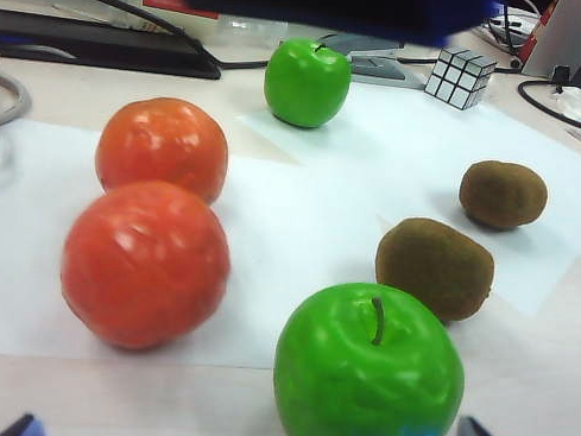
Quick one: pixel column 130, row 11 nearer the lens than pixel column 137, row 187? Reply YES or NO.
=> NO.
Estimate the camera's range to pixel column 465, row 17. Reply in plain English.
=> The z-distance from the camera to pixel column 465, row 17 is 142mm.
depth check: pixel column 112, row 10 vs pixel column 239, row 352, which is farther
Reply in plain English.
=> Given pixel column 112, row 10 and pixel column 239, row 352, the farther one from the lens is pixel column 112, row 10.
